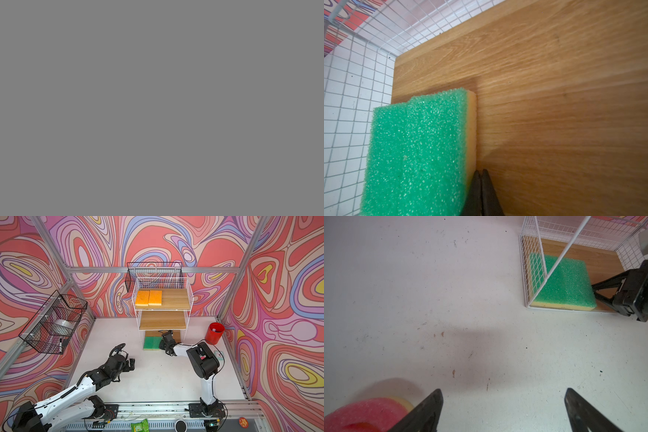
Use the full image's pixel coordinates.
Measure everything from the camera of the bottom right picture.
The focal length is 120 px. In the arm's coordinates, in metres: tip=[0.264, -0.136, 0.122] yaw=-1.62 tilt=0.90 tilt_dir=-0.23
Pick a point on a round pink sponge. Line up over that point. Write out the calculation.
Round pink sponge: pixel (362, 414)
Spot straight below the gripper: (487, 389)
Offset right in the picture ≈ -0.134 m
Offset up in the picture ≈ -0.020 m
Picture right, in the arm's axes = (cos(yaw), sin(yaw)) = (cos(-1.62), sin(-1.62)) = (-0.049, -0.999)
Picture up, in the arm's axes = (-sin(yaw), cos(yaw)) = (0.999, -0.049)
Move = offset right × picture right + offset up × picture up = -0.134 × (-0.049, -0.999) + (-0.020) × (0.999, -0.049) = (-0.013, 0.135) m
New position = tip + move = (0.264, -0.136) + (-0.013, 0.135) = (0.251, -0.001) m
Distance to move = √((-0.013)² + 0.135²) = 0.136 m
Lined up before the move (within 0.02 m)? 0.136 ≥ 0.02, so no
